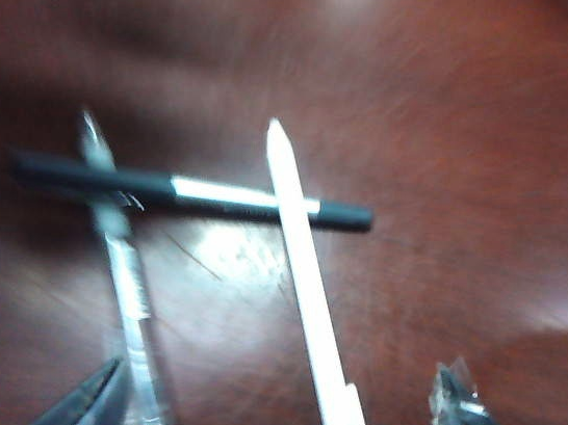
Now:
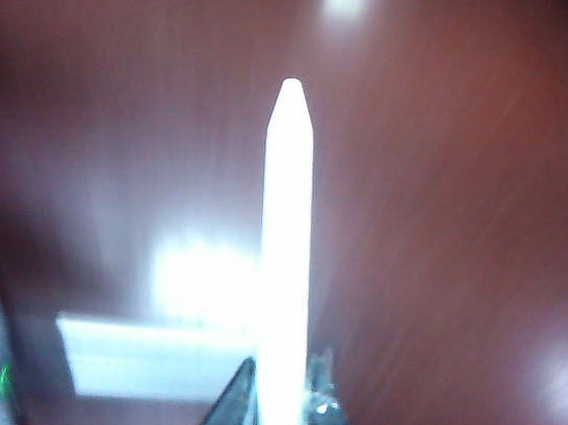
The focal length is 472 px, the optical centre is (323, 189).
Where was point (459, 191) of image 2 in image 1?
[466, 93]
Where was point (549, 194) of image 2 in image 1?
[540, 98]
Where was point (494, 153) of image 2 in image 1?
[497, 64]
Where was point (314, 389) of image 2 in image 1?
on the gripper
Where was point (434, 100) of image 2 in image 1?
[448, 19]
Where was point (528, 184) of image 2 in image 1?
[523, 90]
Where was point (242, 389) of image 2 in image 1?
on the gripper
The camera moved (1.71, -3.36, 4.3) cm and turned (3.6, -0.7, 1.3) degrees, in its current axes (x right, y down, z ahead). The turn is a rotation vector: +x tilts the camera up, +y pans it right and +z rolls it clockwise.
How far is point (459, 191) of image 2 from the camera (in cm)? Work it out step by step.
In image 1: (466, 93)
Lens distortion: small
Without the rotation = (466, 93) rotated by (-3.6, 0.7, -1.3) degrees = (469, 120)
Disparity in y = 120 − 191 = -71 px
Pixels from centre = 120 − 189 = -69 px
Depth = (focal length × move down − pixels from centre × move ahead) / disparity = (472 × (-3.36) − (-69) × 4.3) / (-71) = (-1585.92 − (-296.7)) / (-71) = -1289.22 / (-71) = 18.2 cm
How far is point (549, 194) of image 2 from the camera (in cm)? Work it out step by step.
In image 1: (540, 98)
Lens distortion: small
Without the rotation = (540, 98) rotated by (-3.6, 0.7, -1.3) degrees = (543, 123)
Disparity in y = 123 − 194 = -71 px
Pixels from centre = 123 − 189 = -66 px
Depth = (focal length × move down − pixels from centre × move ahead) / disparity = (472 × (-3.36) − (-66) × 4.3) / (-71) = (-1585.92 − (-283.8)) / (-71) = -1302.12 / (-71) = 18.3 cm
